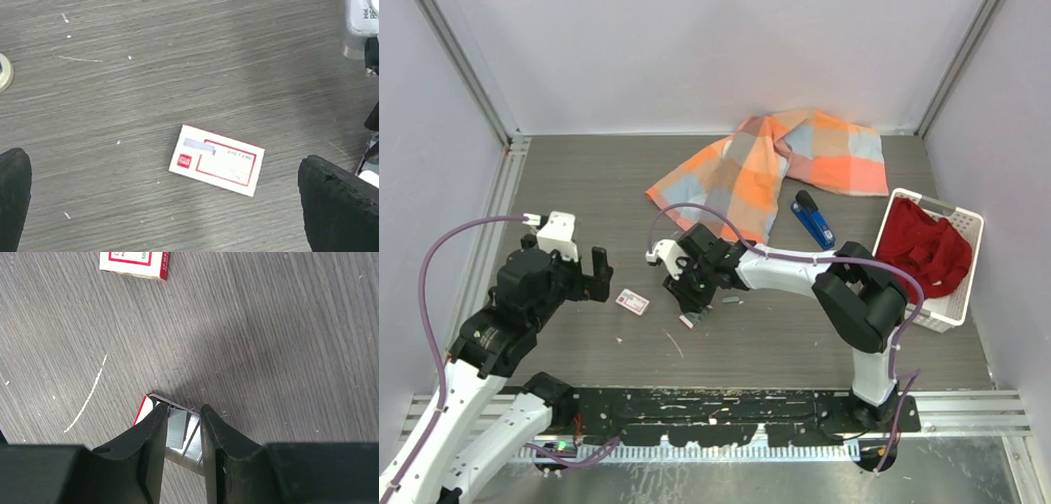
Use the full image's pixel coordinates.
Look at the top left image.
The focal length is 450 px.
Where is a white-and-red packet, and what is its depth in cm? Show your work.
Position in the image: (217, 160)
Edge pixels: (175, 147), (258, 173)
Apparent size = √((258 - 175)² + (173 - 147)²) = 87 px
True size ≈ 6.8 cm
Depth = focal length × true size / apparent size = 450 × 6.8 / 87 = 35.2 cm
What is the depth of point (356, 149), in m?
0.37
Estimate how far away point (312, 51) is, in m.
0.38
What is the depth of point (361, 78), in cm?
38.0
